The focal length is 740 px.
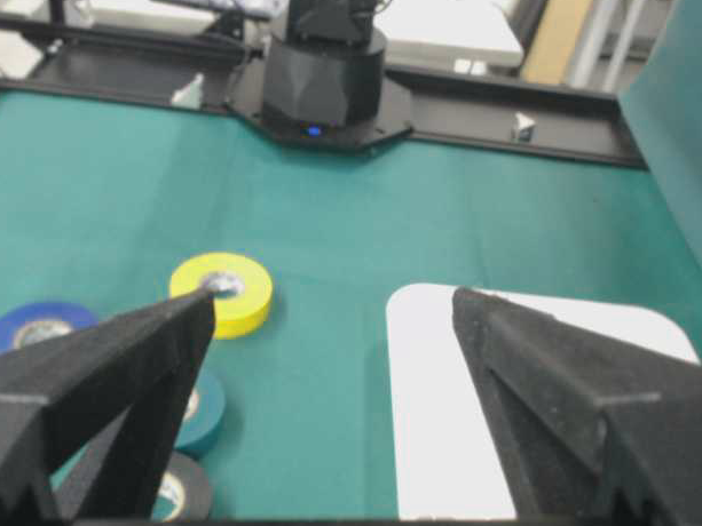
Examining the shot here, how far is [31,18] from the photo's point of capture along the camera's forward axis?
0.911 m

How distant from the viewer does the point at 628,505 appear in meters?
0.079

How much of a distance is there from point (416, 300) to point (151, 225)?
0.235 metres

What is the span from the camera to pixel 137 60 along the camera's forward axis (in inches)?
34.39

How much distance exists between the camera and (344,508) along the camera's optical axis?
42.8cm

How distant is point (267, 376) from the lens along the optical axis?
50.0 cm

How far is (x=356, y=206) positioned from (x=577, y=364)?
58.7cm

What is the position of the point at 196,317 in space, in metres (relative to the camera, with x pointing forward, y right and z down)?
(0.143, -0.030, 0.010)

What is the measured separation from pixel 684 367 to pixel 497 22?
1.470m

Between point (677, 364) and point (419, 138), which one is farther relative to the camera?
point (419, 138)

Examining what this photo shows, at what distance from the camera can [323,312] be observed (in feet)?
1.835

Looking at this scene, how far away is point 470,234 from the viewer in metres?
0.672

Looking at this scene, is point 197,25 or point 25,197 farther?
point 197,25

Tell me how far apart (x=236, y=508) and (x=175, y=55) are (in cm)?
63.5

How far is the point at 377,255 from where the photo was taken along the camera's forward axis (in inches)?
24.71

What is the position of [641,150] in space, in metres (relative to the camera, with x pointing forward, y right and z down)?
(0.833, 0.326, -0.127)

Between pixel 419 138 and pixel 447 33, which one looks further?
pixel 447 33

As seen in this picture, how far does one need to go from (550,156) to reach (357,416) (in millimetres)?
447

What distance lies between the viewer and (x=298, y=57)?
0.722m

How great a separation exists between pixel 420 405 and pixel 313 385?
74 millimetres

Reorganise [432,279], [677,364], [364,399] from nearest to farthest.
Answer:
1. [677,364]
2. [364,399]
3. [432,279]

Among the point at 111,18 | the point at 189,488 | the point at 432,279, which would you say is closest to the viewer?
the point at 189,488

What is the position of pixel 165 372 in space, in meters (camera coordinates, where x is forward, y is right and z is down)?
(0.124, -0.031, 0.018)
